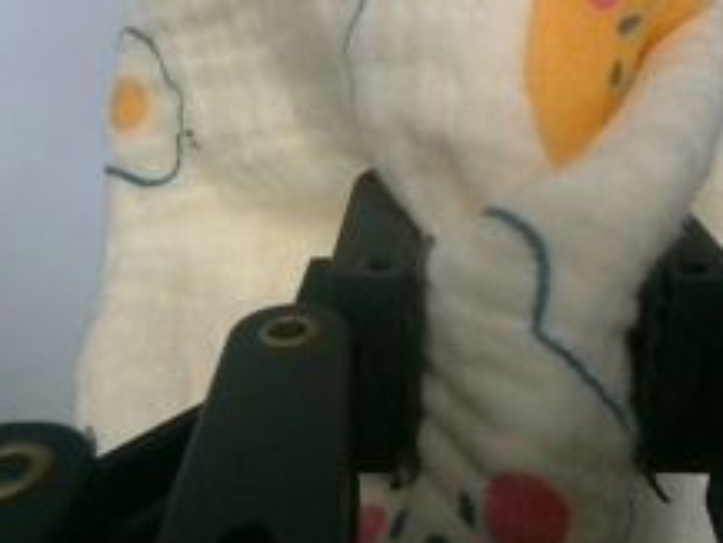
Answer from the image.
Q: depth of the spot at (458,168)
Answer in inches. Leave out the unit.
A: 3.5
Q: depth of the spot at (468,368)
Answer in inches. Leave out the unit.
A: 3.3
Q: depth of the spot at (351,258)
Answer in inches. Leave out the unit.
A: 3.4
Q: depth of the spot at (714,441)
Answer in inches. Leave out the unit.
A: 3.1
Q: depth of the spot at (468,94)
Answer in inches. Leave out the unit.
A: 3.4
